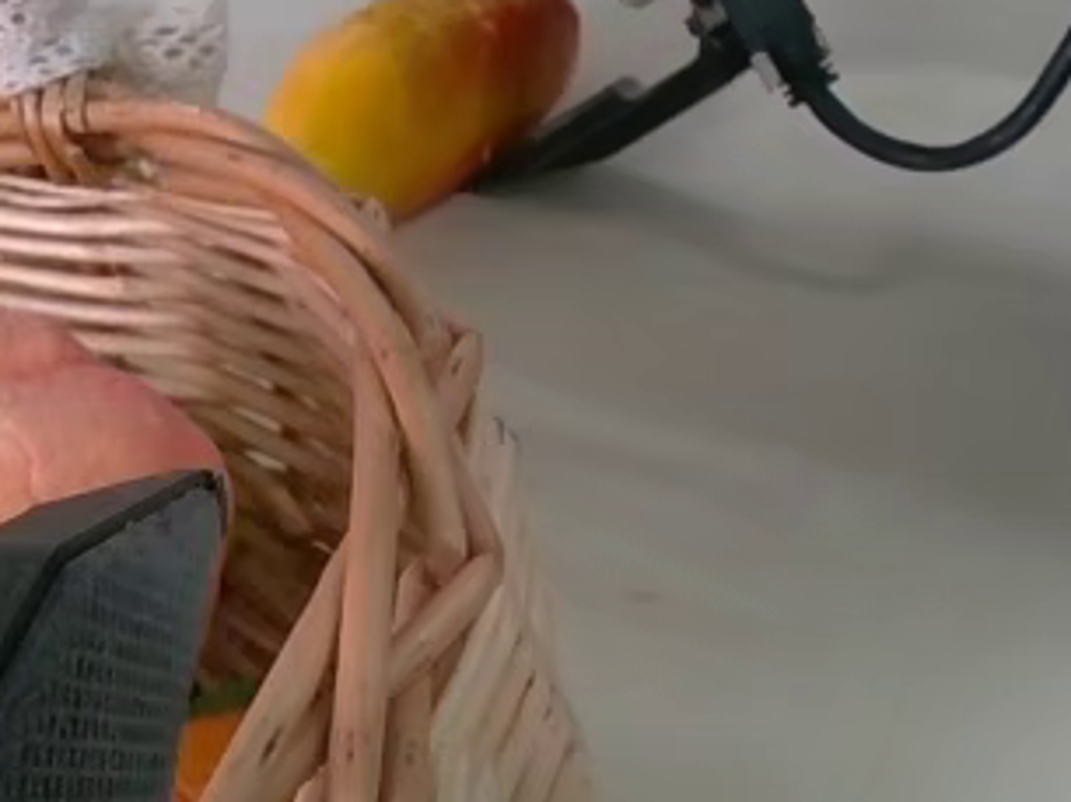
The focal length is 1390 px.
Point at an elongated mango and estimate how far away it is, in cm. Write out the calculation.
Pixel: (435, 75)
Opposite edges: (371, 2), (493, 156)
Span in pixels = sqrt((493 - 371)**2 + (156 - 2)**2) = 196 px
Actual span ~ 4.8 cm
Depth = focal length * actual span / span in pixels = 1390 * 4.8 / 196 = 34.0 cm
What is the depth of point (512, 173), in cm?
35.6
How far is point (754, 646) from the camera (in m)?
0.25
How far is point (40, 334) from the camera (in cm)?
19.2
